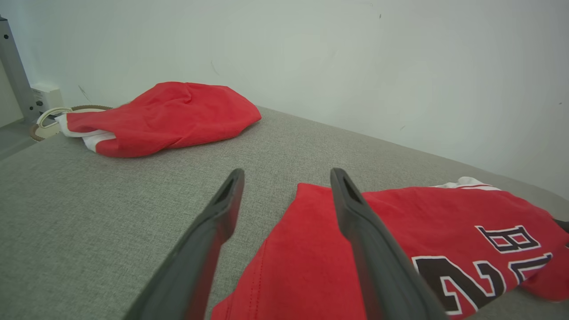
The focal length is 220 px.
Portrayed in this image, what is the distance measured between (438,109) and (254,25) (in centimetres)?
52.6

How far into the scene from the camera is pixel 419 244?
186mm

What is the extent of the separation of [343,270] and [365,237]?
0.351ft

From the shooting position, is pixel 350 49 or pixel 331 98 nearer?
pixel 350 49

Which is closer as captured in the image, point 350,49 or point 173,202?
point 173,202

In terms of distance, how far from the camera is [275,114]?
0.434 meters

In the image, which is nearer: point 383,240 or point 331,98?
point 383,240

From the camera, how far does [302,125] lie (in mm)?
407

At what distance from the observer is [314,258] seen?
165 millimetres

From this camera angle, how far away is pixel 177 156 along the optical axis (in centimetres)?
25.3

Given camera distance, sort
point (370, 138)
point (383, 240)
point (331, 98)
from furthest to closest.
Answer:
1. point (331, 98)
2. point (370, 138)
3. point (383, 240)

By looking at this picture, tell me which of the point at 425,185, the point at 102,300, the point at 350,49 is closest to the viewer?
the point at 102,300

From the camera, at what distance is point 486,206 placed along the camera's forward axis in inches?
8.57

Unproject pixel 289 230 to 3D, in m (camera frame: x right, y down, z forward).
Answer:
(0.006, 0.064, 0.183)

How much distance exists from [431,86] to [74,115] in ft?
2.364

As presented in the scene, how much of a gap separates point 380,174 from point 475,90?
0.467m

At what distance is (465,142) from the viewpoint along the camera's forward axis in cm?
60.6

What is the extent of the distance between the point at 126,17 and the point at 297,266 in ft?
2.364

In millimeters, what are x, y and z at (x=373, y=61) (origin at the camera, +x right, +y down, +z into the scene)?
(226, -230, 540)

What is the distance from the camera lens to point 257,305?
5.45 inches

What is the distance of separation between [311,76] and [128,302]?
0.555 meters

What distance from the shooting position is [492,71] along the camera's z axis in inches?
20.40

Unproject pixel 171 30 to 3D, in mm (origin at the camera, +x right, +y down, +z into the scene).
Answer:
(-288, -320, 554)
